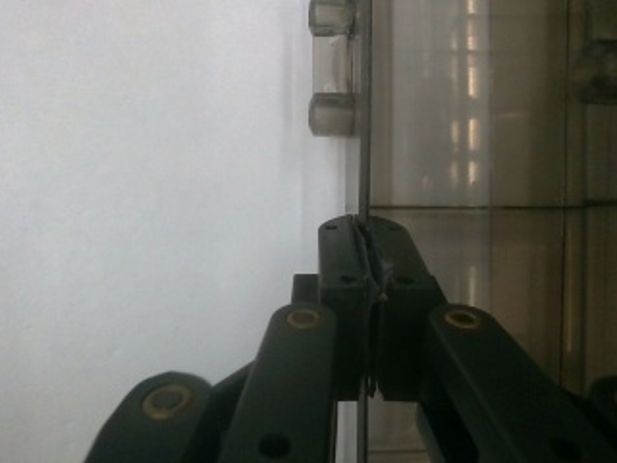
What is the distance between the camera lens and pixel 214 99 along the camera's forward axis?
0.121 metres

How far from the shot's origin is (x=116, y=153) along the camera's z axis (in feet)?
0.393

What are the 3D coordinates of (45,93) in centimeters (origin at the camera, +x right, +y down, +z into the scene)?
(-7.4, -3.9, 11.8)

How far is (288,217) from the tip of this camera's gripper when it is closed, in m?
0.023

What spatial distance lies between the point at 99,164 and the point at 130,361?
0.187 ft

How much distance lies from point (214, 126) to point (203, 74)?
0.015 m

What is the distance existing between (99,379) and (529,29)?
0.162 metres

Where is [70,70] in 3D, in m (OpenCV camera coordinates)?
(-0.067, -0.045, 0.118)

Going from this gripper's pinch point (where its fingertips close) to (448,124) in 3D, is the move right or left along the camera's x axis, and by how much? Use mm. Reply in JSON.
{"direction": "right", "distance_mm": 30}

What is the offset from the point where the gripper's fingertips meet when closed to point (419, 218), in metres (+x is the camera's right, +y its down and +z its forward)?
(0.022, -0.010, 0.013)

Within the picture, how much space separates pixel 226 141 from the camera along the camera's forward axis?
0.398 ft

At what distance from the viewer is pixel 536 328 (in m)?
0.115

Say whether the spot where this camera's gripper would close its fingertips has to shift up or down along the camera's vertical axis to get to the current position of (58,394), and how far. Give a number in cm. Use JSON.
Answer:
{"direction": "down", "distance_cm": 4.0}

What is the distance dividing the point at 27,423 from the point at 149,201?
73 mm

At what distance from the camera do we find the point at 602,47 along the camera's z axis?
2.97 inches

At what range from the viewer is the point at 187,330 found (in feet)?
0.402

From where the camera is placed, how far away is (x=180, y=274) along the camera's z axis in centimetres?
12.2

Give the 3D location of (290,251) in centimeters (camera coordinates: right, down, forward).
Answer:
(-0.5, 0.6, 12.3)

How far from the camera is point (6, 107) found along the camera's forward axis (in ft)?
0.387

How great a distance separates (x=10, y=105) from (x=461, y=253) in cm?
13.6

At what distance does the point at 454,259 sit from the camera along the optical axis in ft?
0.412

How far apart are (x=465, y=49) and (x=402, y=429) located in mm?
110
